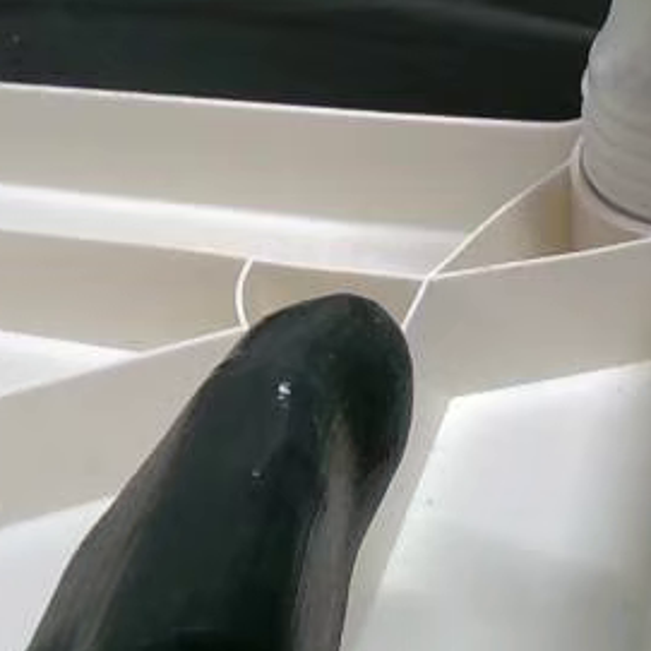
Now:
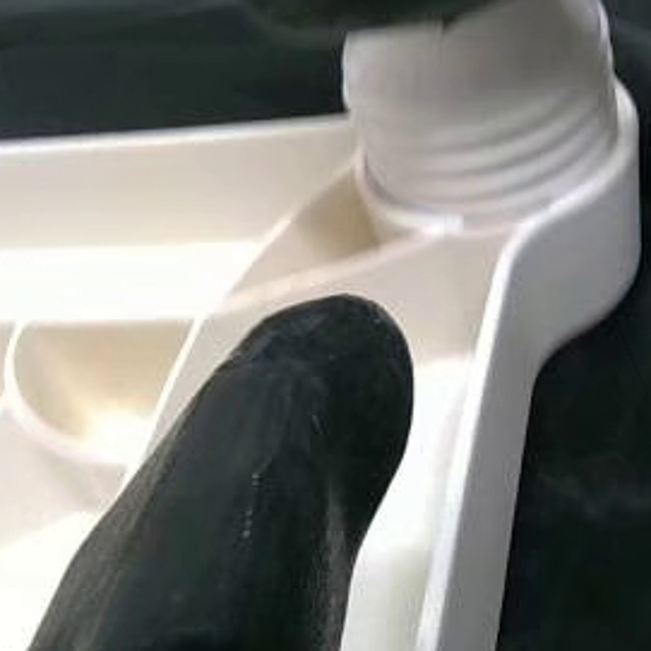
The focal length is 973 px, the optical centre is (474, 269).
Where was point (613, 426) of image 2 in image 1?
out of view
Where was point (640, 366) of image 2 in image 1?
out of view
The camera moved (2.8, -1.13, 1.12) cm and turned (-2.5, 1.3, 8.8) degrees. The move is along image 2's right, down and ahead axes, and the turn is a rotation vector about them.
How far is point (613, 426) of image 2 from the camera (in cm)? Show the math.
Match in image 1: out of view, so can't triangulate
Estimated depth ≈ 17.4 cm
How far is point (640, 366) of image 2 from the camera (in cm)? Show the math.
Match in image 1: out of view, so can't triangulate
Estimated depth ≈ 18.2 cm
